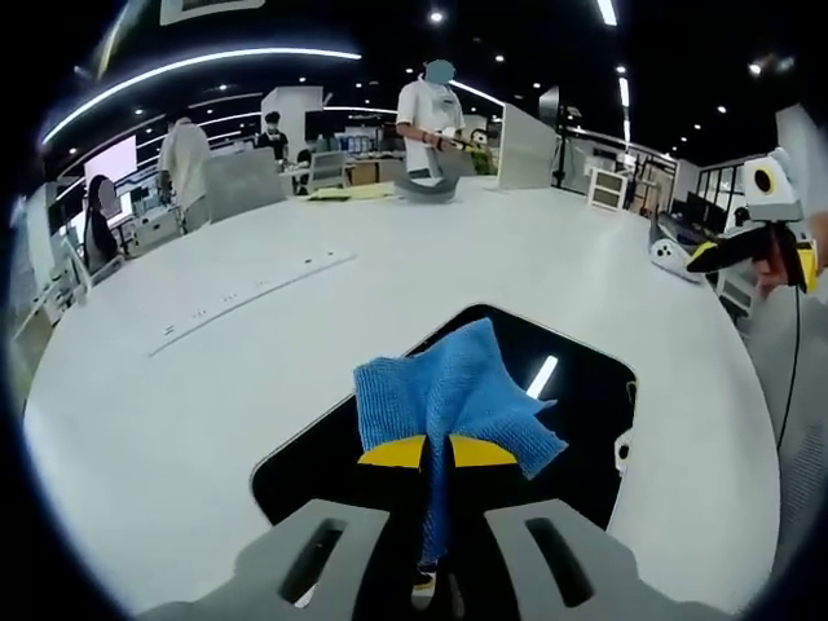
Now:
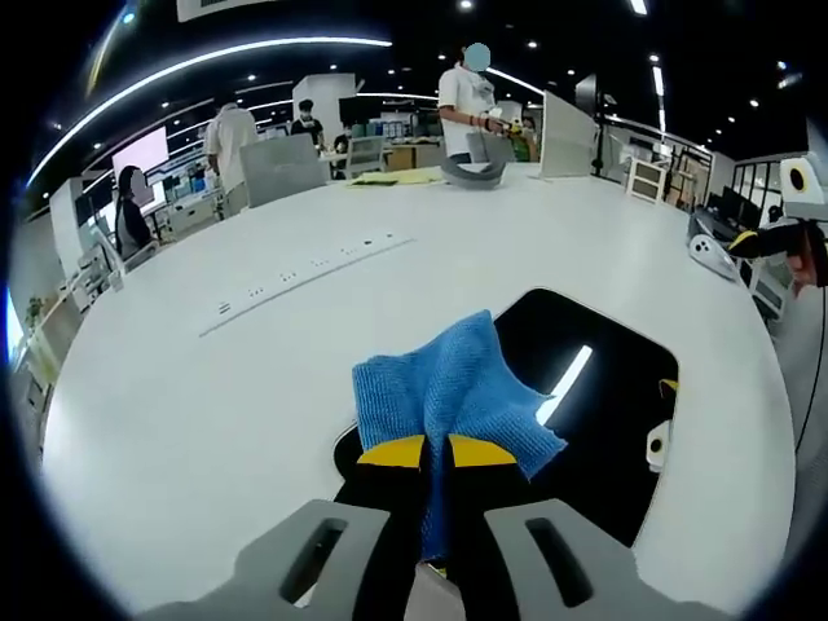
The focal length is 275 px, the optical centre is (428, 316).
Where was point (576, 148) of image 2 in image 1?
[536, 160]
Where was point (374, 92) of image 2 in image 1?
[341, 106]
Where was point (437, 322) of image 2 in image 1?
[366, 344]
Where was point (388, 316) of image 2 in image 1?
[318, 338]
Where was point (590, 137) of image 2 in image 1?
[551, 149]
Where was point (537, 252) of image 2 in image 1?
[483, 266]
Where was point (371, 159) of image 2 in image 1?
[334, 174]
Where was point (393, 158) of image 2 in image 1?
[356, 173]
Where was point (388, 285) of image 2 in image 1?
[323, 305]
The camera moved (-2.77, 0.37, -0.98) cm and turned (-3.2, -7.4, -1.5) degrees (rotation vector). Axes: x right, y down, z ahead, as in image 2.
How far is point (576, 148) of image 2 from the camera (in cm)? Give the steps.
Same point in image 1: (536, 160)
Lens distortion: too large to triangulate
Depth: about 98.5 cm
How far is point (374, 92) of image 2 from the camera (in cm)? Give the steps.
Same point in image 1: (341, 106)
Lens distortion: too large to triangulate
Depth: about 471.1 cm
